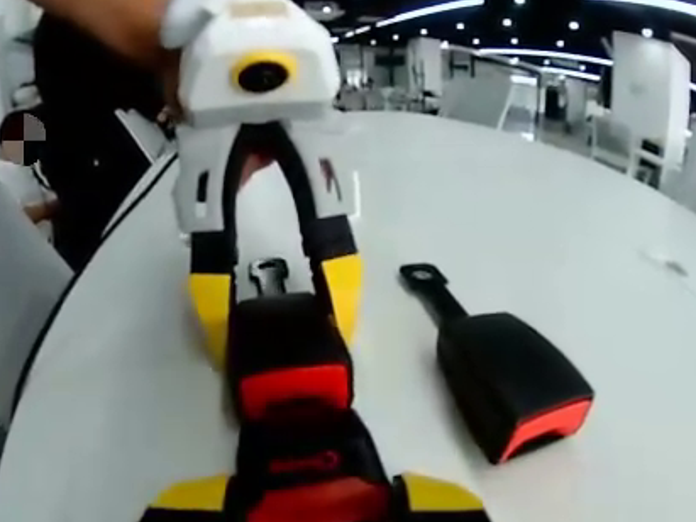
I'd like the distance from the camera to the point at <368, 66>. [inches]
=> Maybe 216 inches.
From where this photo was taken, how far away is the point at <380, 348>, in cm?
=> About 18 centimeters.
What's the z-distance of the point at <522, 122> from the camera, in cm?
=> Maybe 487 centimeters.
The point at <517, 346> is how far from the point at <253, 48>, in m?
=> That's roughly 0.17 meters.
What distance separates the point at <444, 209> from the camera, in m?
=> I'd say 0.38 meters.
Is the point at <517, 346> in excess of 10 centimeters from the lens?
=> Yes.
